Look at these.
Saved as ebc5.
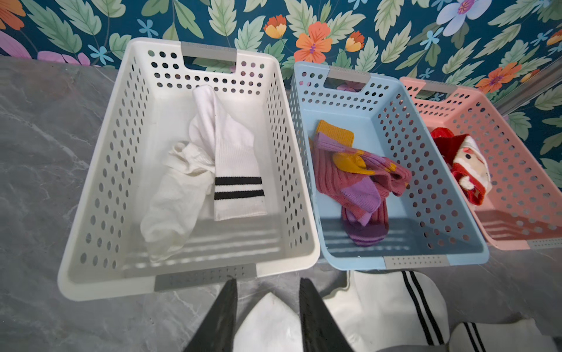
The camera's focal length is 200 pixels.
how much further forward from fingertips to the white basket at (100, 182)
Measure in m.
0.100 m.

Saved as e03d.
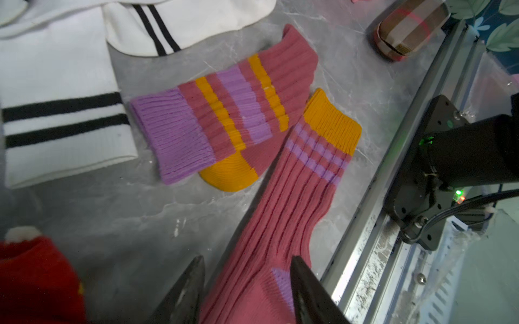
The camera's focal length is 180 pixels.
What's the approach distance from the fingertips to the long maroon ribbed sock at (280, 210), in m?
0.066 m.

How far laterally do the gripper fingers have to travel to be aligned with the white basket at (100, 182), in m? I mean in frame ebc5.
Left 0.161 m.

